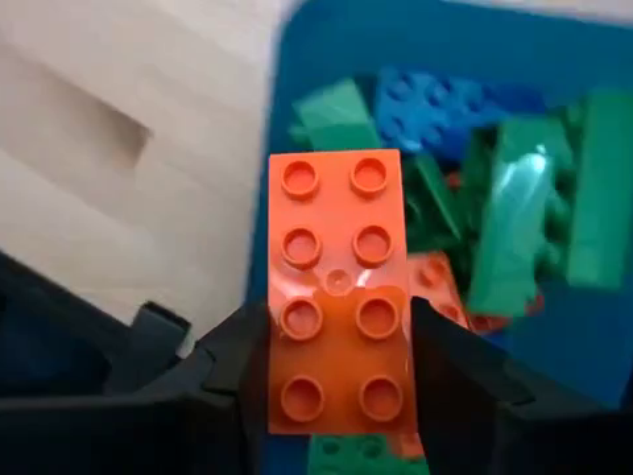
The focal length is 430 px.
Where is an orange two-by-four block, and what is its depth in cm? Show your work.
Pixel: (342, 358)
Endpoints: (335, 152), (342, 433)
Span in the image = √((342 - 335)² + (433 - 152)²) = 281 px
Real span ≈ 6.2 cm
Distance from the camera = focal length · real span / span in the image = 430 · 6.2 / 281 = 9.5 cm
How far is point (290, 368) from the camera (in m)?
0.091
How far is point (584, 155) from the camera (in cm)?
13.4
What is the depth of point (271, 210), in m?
0.101
